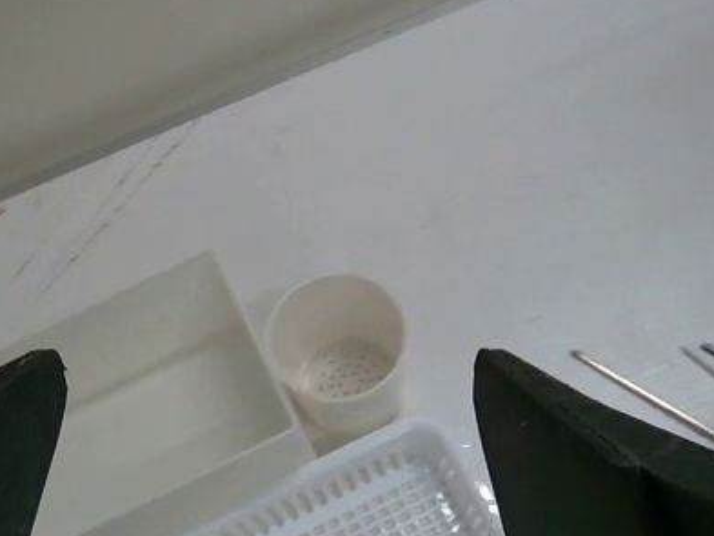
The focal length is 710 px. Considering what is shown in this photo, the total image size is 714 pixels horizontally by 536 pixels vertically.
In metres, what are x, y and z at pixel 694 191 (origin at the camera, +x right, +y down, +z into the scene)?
(0.227, -0.051, 0.503)

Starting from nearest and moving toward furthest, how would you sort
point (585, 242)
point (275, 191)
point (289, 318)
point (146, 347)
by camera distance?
point (289, 318), point (146, 347), point (585, 242), point (275, 191)

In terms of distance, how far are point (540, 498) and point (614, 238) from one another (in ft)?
1.33

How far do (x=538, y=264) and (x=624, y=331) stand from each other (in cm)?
6.8

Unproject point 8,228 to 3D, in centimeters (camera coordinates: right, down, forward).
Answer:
(-27.9, -3.2, 54.5)

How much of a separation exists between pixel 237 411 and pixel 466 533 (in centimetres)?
15.6

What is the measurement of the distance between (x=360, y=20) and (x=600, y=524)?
0.58 metres

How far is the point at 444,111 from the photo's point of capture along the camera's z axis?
558mm

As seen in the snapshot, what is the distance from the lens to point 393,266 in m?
0.50

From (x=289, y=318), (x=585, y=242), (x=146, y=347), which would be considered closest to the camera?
(x=289, y=318)

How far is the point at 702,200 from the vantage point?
1.635ft

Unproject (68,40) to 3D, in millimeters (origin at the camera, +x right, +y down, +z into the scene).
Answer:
(-212, -167, 506)

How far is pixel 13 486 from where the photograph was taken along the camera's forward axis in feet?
0.39

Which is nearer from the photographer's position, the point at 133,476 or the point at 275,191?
the point at 133,476

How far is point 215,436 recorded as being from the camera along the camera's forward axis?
17.40 inches

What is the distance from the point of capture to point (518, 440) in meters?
0.12

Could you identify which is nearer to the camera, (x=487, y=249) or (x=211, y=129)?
(x=487, y=249)

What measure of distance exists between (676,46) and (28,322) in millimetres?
531

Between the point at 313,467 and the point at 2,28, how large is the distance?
0.36 m

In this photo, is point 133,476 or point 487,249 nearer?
point 133,476

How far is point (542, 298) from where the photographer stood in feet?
1.55

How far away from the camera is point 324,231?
0.52 metres

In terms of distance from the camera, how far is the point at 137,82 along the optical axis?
1.853ft
